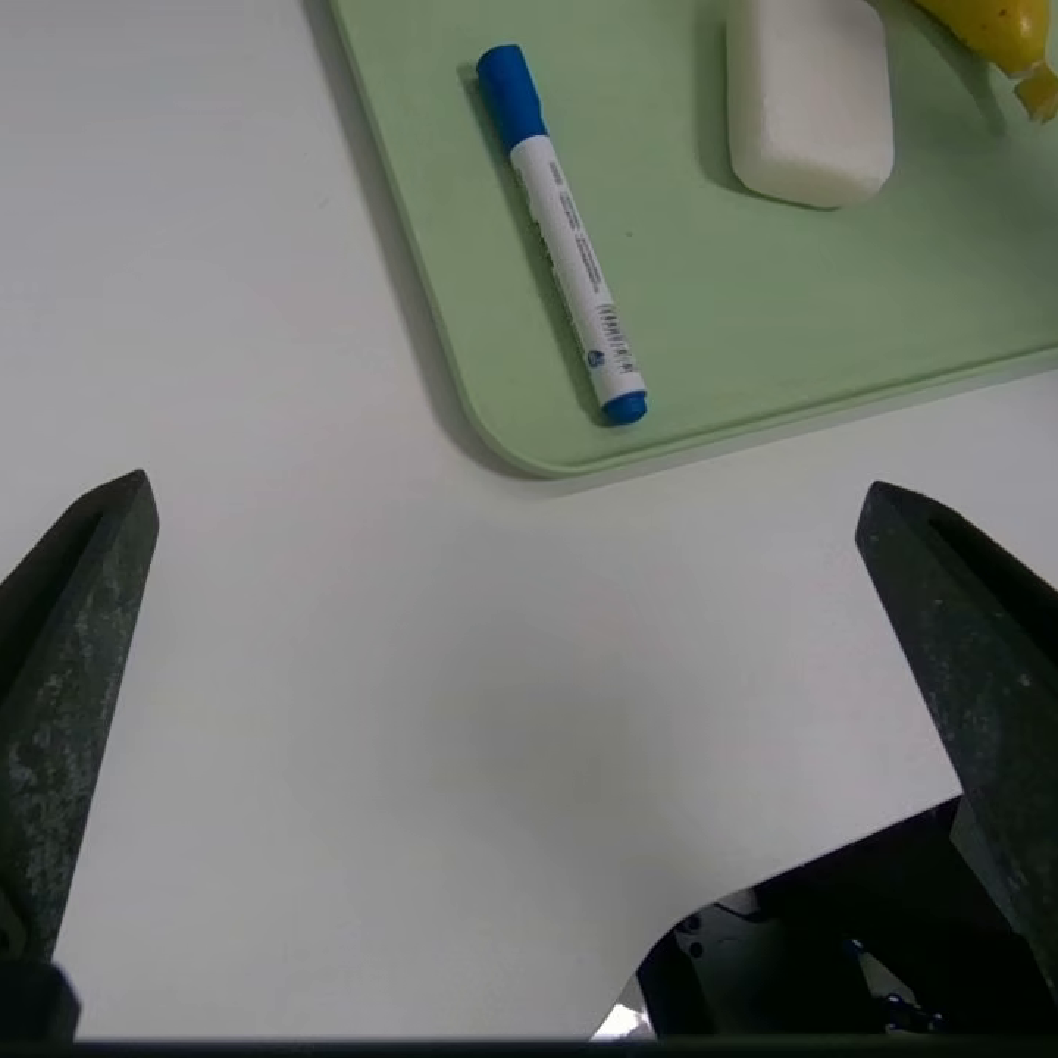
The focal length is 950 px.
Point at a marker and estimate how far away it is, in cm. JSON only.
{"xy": [507, 85], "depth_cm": 33.7}
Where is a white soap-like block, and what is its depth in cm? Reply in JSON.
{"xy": [807, 56], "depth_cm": 36.0}
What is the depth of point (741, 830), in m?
0.308
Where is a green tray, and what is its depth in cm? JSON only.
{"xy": [1036, 247], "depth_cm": 40.3}
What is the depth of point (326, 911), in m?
0.271
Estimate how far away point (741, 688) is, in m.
0.320
